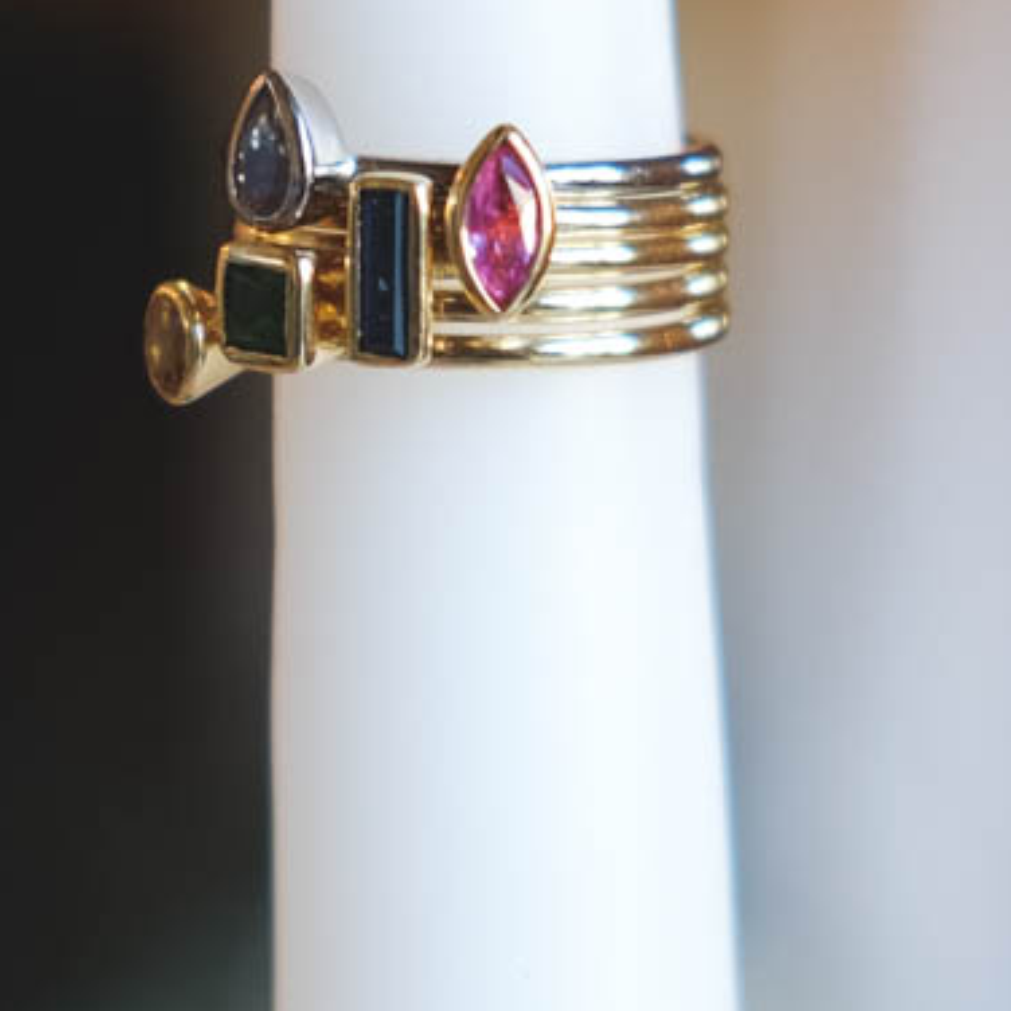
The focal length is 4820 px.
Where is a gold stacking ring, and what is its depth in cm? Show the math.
Location: (442, 254)
Edge pixels: (146, 305), (724, 243)
Span in pixels = sqrt((724 - 146)^2 + (305 - 243)^2) = 581 px
Actual span: about 2.5 cm
Distance = focal length * actual span / span in pixels = 4820 * 2.5 / 581 = 20.7 cm
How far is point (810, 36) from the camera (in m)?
0.32
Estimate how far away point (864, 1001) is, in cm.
31.8
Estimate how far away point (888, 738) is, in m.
0.32
